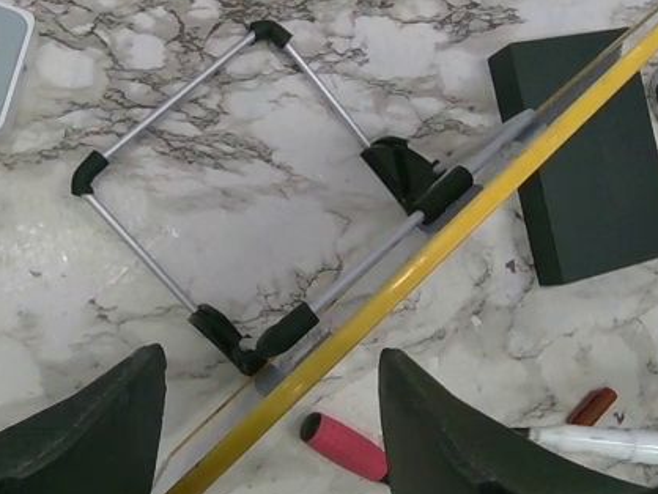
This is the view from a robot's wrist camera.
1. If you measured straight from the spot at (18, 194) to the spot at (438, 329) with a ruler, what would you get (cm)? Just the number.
26.1
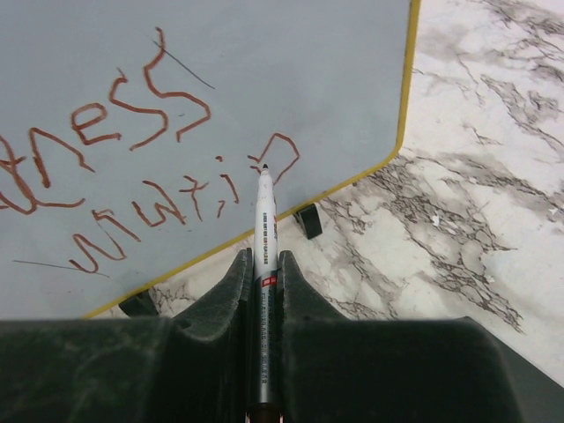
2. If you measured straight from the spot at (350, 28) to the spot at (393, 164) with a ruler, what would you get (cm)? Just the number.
14.5
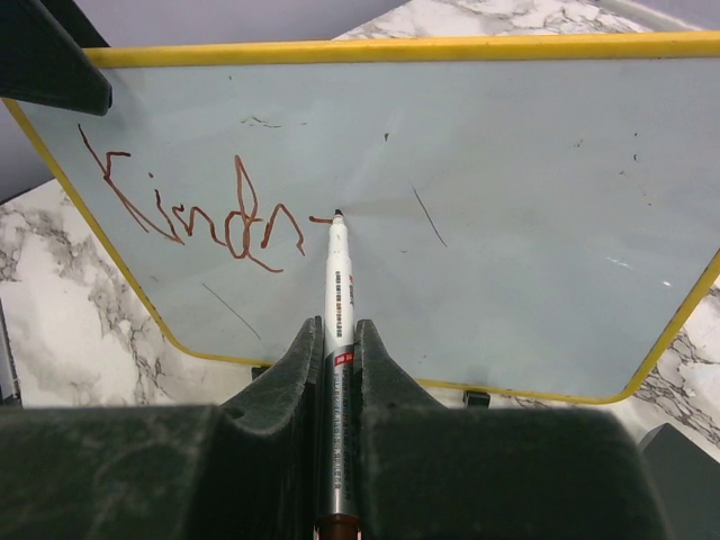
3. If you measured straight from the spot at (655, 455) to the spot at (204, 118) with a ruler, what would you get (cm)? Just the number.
28.4
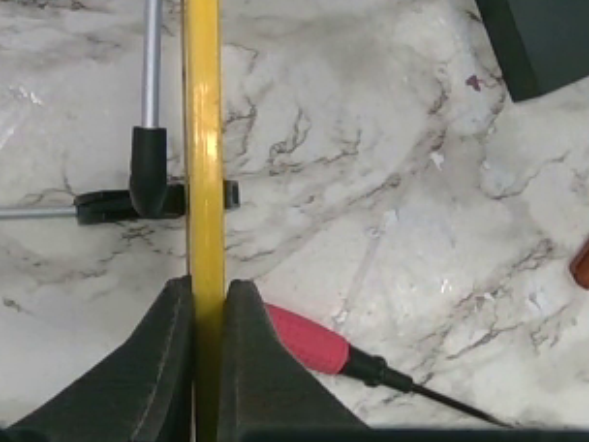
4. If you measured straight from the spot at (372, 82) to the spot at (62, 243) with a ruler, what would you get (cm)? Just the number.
17.1
